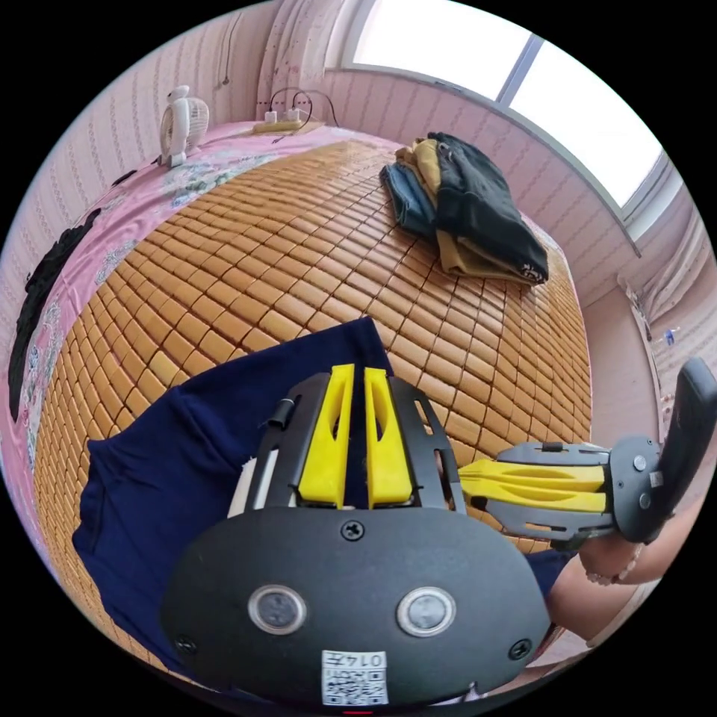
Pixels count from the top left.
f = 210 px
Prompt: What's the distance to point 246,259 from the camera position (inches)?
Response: The camera is 8.8 in from point 246,259.

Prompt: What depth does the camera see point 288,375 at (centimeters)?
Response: That's 17.8 cm.

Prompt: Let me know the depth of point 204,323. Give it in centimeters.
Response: It's roughly 18.5 cm from the lens.

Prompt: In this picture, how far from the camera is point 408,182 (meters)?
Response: Maybe 0.283 m.

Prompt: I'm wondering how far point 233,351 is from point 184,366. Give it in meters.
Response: It comes to 0.058 m.

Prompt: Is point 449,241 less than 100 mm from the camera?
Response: No

